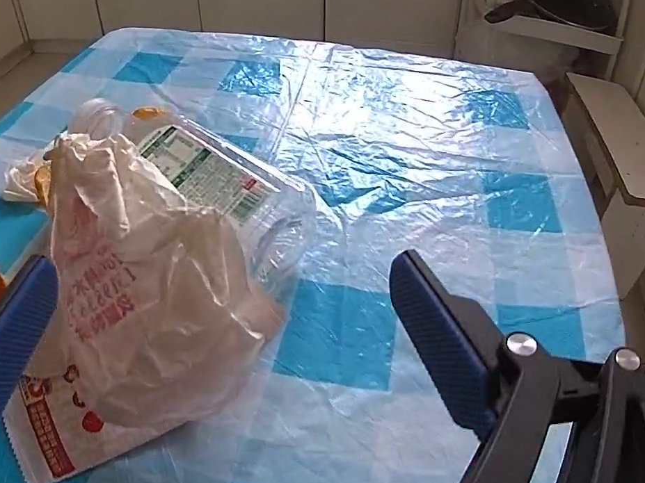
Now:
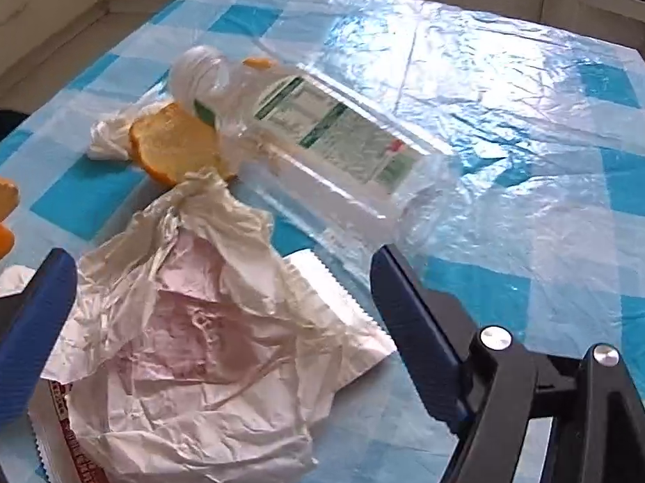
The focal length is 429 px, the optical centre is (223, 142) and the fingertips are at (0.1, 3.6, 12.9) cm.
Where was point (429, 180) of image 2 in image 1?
[283, 212]
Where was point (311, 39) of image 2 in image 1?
[205, 84]
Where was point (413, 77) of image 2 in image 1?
[298, 117]
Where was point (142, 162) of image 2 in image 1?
[45, 204]
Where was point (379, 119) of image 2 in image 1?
[239, 160]
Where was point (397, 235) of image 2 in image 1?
[256, 262]
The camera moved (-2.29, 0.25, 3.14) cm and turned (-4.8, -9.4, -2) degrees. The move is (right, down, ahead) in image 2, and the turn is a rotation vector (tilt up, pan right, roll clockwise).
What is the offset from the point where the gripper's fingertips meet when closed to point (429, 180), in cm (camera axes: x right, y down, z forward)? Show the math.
Match in image 1: (283, 212)
Lens distortion: too large to triangulate
Estimated depth ~ 14.4 cm
Right of the camera ~ 7.6 cm
Down from the camera ~ 1.4 cm
From the fingertips = (right, down, depth) - fingertips = (7.6, 1.4, 14.4) - (0.1, 3.6, 12.9) = (7.5, -2.2, 1.5) cm
If I closed now, would that point be between the fingertips? no
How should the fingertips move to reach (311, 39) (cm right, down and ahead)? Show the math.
Match in image 1: (205, 84)
Lens distortion: too large to triangulate
Estimated depth ~ 33.7 cm
Right of the camera ~ 7.1 cm
Down from the camera ~ -8.4 cm
From the fingertips = (right, down, depth) - fingertips = (7.1, -8.4, 33.7) - (0.1, 3.6, 12.9) = (7.0, -12.0, 20.8) cm
If I closed now, would that point be between the fingertips? no
